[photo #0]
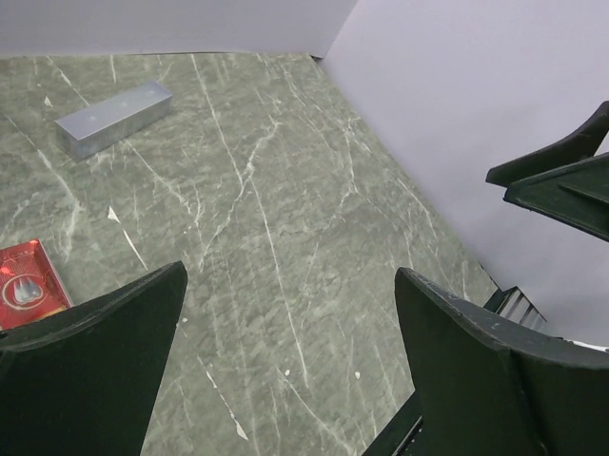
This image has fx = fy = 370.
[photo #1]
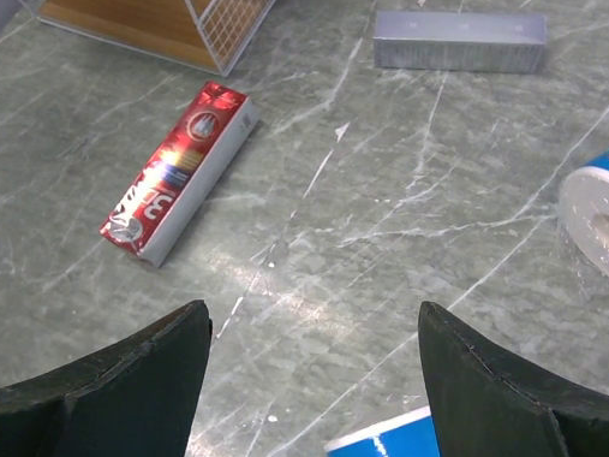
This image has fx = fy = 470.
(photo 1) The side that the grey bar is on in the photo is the right.
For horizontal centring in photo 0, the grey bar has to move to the right.
